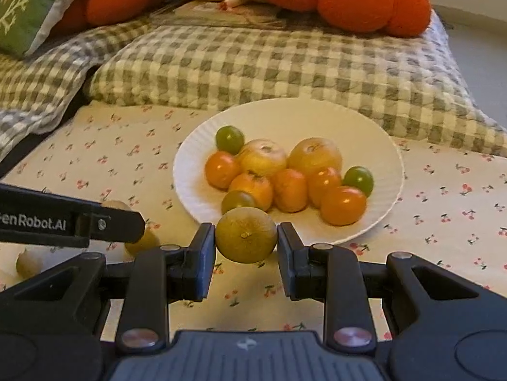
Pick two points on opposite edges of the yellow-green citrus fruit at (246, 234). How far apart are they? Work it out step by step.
Real size: about 2.3 cm
Opposite edges: (246, 205), (246, 263)
Apparent size = 263 - 205 = 58 px
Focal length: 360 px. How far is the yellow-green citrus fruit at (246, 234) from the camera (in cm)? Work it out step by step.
Distance from the camera = focal length * real size / apparent size = 360 * 2.3 / 58 = 14.3 cm
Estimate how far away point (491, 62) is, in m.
1.51
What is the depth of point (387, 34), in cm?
52.0
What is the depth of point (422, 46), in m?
0.49
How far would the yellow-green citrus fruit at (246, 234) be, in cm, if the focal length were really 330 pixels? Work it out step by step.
Distance from the camera = focal length * real size / apparent size = 330 * 2.3 / 58 = 13.1 cm
